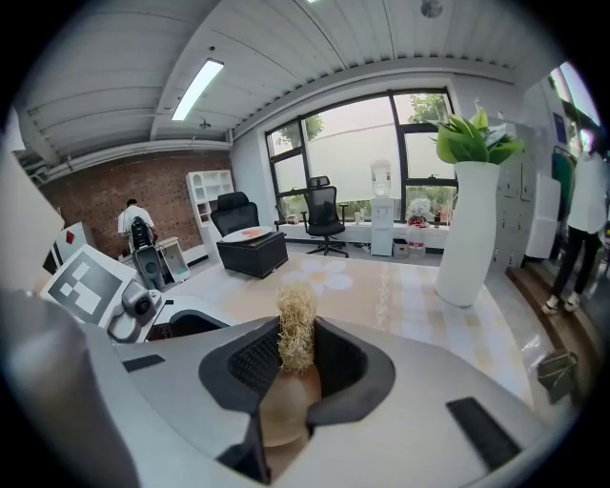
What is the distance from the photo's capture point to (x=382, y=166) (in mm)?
1548

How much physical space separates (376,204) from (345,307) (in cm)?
187.8

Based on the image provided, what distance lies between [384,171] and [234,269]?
6.518ft

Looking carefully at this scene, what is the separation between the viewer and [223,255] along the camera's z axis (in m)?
0.442

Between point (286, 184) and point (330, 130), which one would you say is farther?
point (286, 184)

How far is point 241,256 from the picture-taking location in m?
0.389

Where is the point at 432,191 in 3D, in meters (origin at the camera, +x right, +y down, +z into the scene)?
(2.014, -0.876, 1.701)

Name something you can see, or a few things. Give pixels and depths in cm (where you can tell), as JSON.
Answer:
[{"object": "straw-coloured fibre scrubber", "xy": [297, 334], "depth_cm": 8.7}, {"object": "brick wall", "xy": [104, 190]}]

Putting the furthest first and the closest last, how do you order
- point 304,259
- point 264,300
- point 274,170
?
point 274,170 > point 304,259 > point 264,300

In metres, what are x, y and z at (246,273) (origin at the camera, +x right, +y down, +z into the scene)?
(-0.168, 0.077, 0.411)

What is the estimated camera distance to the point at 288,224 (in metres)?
3.027

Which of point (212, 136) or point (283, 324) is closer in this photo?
point (283, 324)

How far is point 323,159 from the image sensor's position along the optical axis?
7.816 ft

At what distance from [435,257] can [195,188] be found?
4.275 meters

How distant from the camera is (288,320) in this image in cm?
8.7

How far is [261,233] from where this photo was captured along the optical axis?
15.85 inches

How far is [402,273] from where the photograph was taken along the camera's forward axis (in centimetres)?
29.9

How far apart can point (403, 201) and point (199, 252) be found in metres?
4.001
